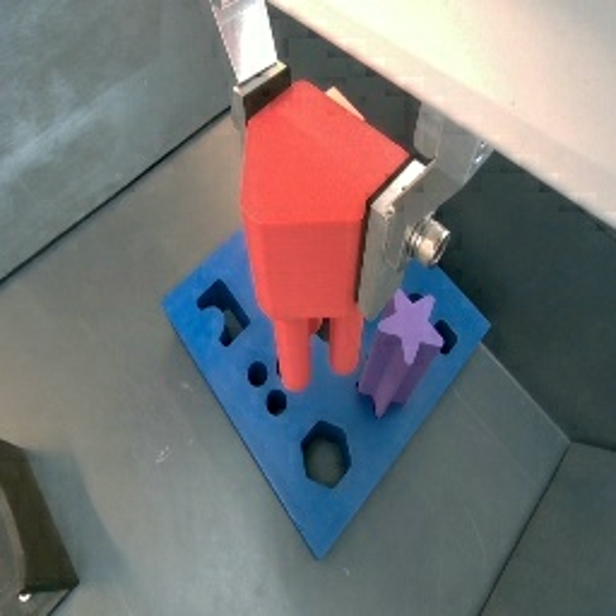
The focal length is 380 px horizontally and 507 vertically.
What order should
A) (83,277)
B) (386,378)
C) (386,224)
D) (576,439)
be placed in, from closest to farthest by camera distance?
(386,224) → (386,378) → (576,439) → (83,277)

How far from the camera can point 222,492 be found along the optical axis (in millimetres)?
356

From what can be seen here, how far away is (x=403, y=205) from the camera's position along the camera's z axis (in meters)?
0.104

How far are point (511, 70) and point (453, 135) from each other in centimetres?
2.5

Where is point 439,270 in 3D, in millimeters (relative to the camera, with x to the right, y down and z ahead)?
(141, -29, 382)

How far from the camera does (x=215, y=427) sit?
377 mm

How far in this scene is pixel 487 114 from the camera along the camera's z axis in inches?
2.74

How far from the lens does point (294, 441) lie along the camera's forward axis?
0.323m

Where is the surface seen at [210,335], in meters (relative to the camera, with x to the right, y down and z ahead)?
(-0.086, 0.020, 0.356)

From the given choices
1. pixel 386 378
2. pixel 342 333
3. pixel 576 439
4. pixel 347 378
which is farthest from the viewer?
pixel 576 439

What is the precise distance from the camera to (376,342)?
0.262m

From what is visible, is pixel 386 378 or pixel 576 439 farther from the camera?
pixel 576 439

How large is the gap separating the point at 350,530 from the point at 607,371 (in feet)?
0.822

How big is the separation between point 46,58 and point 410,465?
51.8 centimetres

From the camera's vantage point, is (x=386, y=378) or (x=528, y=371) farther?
(x=528, y=371)

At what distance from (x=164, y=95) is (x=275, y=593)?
454 millimetres

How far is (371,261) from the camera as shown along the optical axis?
0.116 m

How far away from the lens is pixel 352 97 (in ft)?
1.364

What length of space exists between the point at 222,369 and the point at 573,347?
32.2cm

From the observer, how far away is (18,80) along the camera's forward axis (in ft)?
1.358

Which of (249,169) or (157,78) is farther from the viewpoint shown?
(157,78)

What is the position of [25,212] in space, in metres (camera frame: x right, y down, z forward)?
(-0.318, -0.083, 0.429)

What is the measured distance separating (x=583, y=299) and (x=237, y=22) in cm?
33.4
